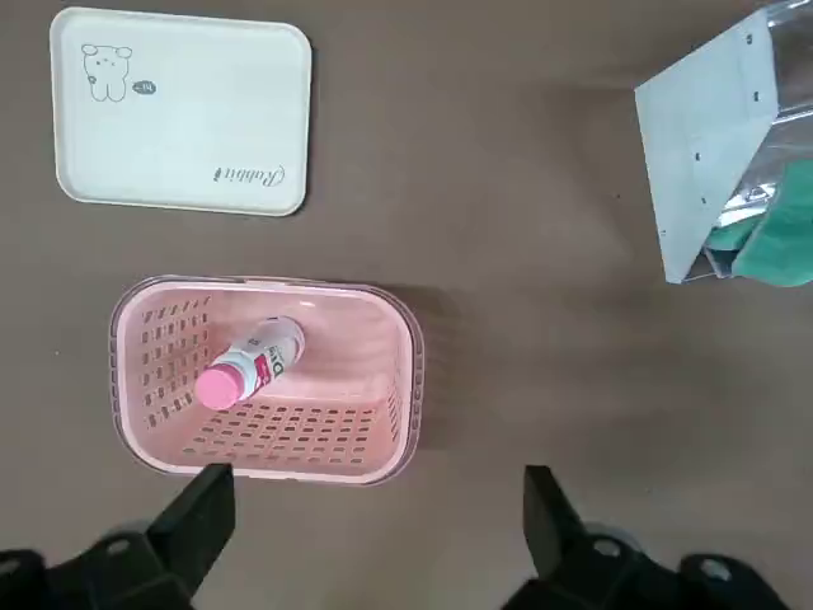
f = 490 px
lateral move to align with the pale pink perforated basket at pixel column 342, row 439 (centimetres): 7 left
gripper lateral delta to the pink cap at pixel column 220, row 388 (centimetres): 16 left
remaining TCP advance to the pale pink perforated basket at pixel column 342, row 439 (centimetres): 39
